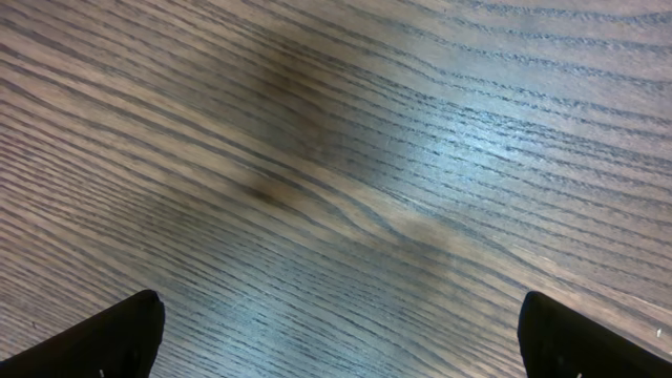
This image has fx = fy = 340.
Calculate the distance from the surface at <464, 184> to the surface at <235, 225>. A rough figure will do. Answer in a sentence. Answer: The surface at <464, 184> and the surface at <235, 225> are 9 centimetres apart.
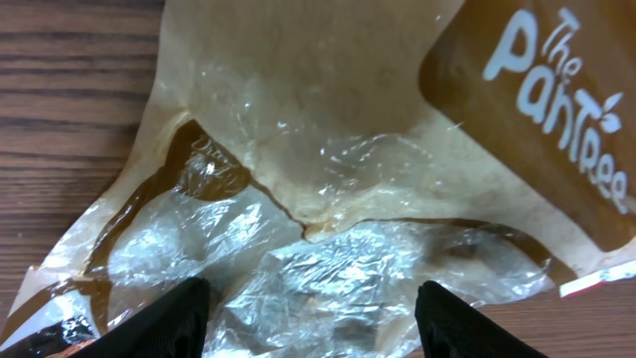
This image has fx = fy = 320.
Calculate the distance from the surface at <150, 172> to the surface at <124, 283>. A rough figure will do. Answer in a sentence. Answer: The surface at <150, 172> and the surface at <124, 283> are 4 centimetres apart.
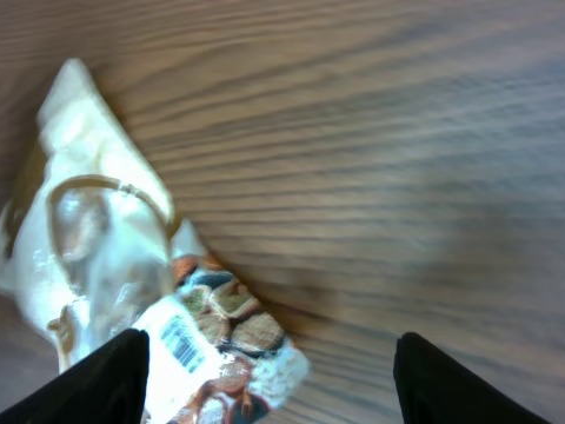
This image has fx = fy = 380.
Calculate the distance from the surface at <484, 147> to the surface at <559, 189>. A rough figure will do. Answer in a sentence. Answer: The surface at <484, 147> and the surface at <559, 189> are 3 centimetres apart.
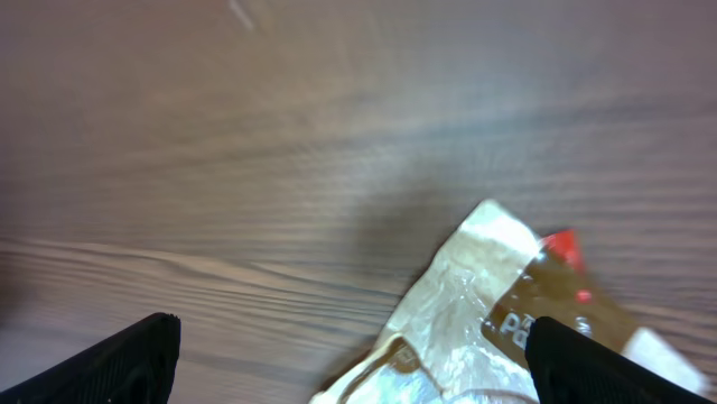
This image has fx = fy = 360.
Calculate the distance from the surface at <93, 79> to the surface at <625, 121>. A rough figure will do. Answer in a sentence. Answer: The surface at <93, 79> and the surface at <625, 121> are 36 centimetres apart.
